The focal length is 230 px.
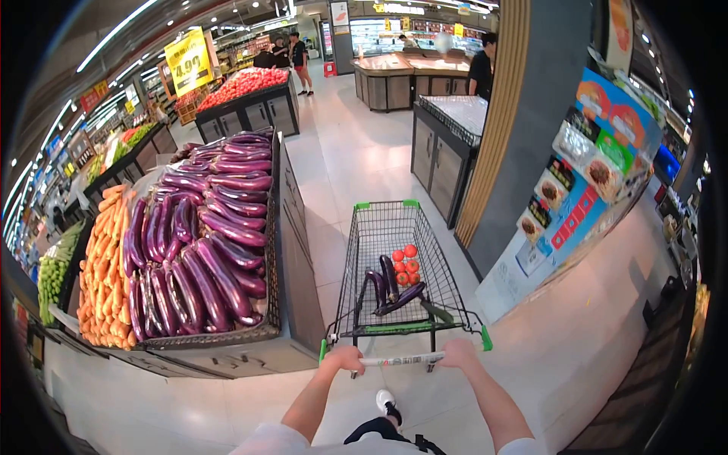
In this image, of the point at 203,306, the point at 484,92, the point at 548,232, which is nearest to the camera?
the point at 203,306

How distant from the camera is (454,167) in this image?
1.59m

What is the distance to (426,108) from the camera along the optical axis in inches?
66.22

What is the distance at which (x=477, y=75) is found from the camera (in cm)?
176.4

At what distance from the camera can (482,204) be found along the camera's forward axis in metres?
1.38

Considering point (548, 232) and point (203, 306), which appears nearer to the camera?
point (203, 306)

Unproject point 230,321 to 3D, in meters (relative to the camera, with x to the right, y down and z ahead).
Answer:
(-0.430, 0.301, 0.650)

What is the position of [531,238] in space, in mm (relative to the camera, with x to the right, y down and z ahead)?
(809, 32, 886)

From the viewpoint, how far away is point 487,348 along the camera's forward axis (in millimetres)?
563

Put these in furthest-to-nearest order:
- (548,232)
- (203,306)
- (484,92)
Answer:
(484,92) → (548,232) → (203,306)

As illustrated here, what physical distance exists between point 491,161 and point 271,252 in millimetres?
1251

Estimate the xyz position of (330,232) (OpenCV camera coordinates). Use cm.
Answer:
(-26.0, 0.7, 203.6)

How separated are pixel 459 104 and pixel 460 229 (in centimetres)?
117.3

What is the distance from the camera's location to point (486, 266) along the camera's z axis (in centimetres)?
145.6

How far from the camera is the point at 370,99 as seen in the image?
3220 mm

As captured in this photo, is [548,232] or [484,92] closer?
[548,232]

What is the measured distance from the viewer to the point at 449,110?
1668 mm

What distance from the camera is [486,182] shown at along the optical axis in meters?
1.26

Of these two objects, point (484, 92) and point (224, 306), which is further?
point (484, 92)

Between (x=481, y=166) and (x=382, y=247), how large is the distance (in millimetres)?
800

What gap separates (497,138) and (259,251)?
1.28 meters

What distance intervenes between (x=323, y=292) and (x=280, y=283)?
0.87 meters

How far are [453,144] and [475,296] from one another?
1.15 meters
